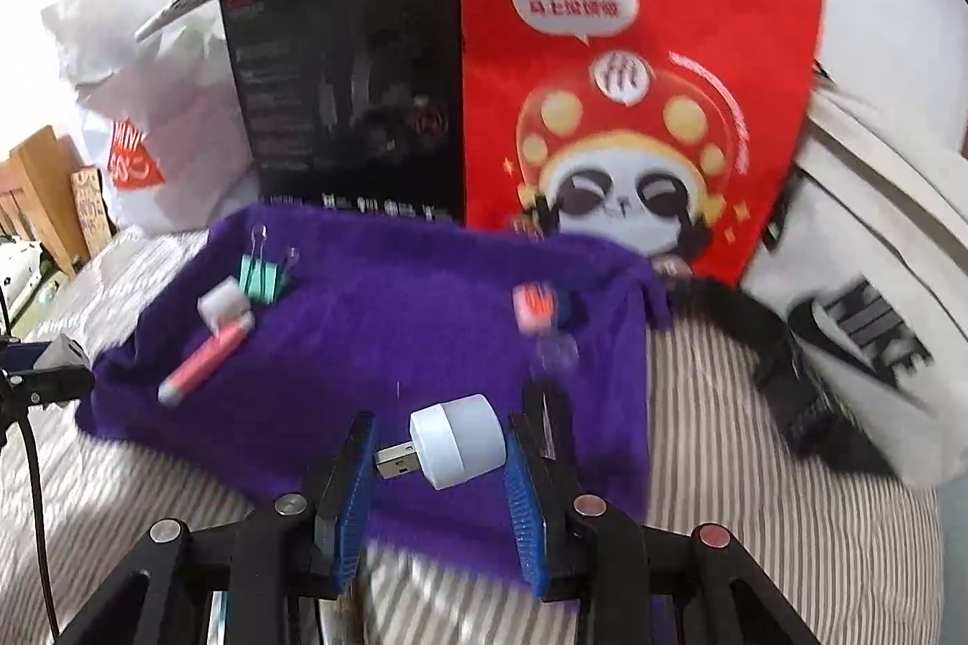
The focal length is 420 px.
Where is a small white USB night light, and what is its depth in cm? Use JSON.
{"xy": [456, 440], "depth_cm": 10.6}
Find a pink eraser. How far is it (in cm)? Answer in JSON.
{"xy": [532, 306], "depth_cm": 26.1}
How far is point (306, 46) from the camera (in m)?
0.265
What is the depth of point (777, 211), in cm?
22.2
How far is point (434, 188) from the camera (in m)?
0.329
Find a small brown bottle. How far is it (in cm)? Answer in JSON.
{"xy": [346, 639], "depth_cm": 14.4}
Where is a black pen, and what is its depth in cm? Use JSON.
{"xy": [545, 399], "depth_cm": 22.3}
